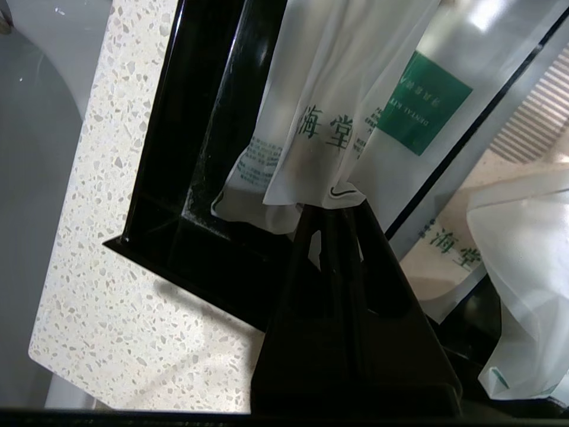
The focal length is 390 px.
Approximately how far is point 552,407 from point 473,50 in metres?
0.136

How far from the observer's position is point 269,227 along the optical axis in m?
0.155

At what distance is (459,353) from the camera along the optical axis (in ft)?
0.530

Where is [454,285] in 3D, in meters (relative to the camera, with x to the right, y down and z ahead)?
(0.070, 0.029, 0.153)

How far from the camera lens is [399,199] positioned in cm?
14.6

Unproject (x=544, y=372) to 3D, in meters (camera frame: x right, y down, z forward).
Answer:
(0.086, 0.052, 0.122)

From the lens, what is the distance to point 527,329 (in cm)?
13.0

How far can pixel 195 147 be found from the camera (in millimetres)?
174

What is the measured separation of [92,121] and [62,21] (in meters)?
0.348

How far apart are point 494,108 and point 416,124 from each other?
0.093 ft

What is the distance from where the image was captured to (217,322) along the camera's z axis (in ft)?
0.686

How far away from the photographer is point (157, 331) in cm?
22.2

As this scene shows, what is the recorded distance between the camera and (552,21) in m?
0.120

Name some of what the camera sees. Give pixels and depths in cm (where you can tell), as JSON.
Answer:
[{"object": "clear-white packet", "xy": [308, 89]}, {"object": "comb packet", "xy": [546, 112], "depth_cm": 12.8}, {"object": "green-banded packet", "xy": [424, 109], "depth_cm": 13.3}]

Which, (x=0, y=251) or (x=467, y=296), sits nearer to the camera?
(x=467, y=296)

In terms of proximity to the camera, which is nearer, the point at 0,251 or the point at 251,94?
the point at 251,94

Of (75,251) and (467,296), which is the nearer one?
(467,296)

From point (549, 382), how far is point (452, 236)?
58 millimetres
